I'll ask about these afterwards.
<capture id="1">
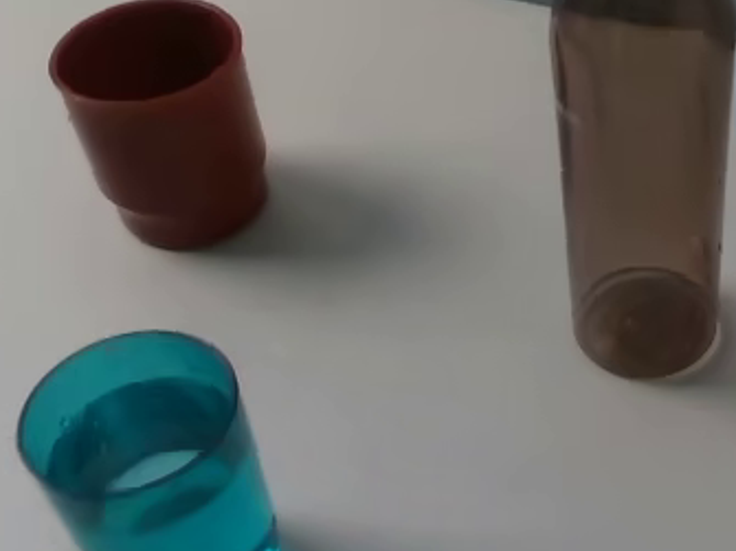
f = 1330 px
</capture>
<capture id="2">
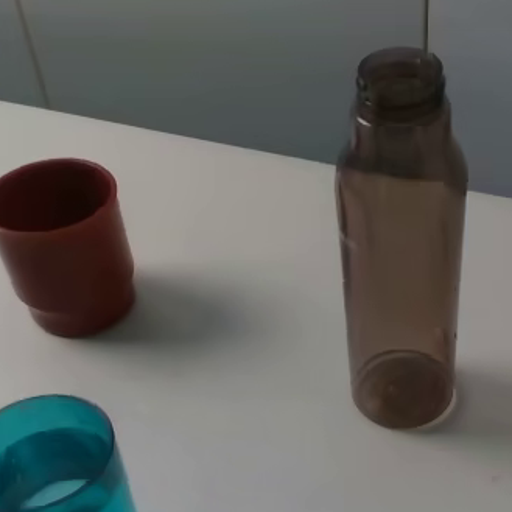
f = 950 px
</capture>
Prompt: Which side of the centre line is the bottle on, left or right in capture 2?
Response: right

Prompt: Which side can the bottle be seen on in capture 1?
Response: right

